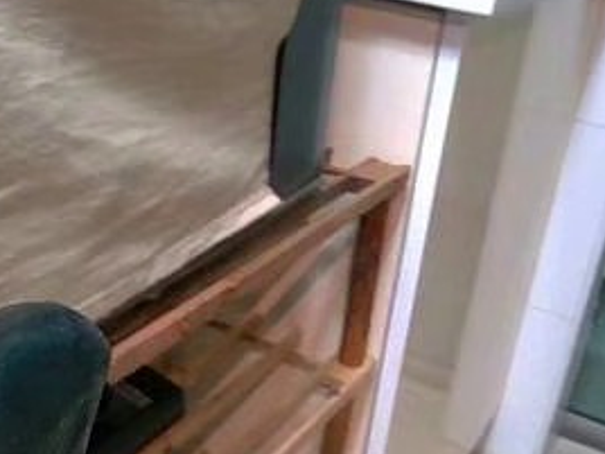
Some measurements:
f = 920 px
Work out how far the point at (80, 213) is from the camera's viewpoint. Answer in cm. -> 39.2
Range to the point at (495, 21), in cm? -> 74.0
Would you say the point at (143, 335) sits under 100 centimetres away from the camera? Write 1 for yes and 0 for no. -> 1
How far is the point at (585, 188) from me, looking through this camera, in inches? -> 45.2
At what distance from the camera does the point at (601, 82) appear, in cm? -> 110.5
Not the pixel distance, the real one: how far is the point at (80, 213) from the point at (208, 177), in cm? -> 10.3
